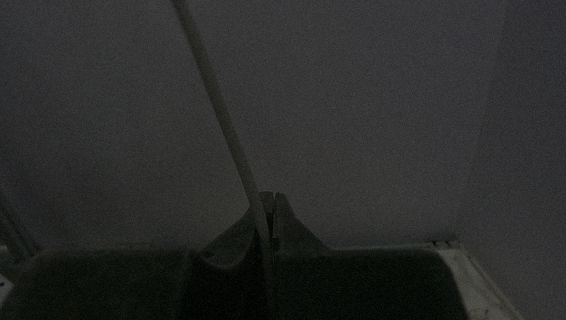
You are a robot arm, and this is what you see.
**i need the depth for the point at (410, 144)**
0.597 m.

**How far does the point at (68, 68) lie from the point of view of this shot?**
0.523 m.

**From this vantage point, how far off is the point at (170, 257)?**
0.033 m.

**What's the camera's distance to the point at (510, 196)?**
0.516 m.

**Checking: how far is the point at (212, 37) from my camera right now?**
0.501 m.

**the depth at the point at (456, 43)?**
0.512 m.

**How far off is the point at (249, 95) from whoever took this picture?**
0.548 m.

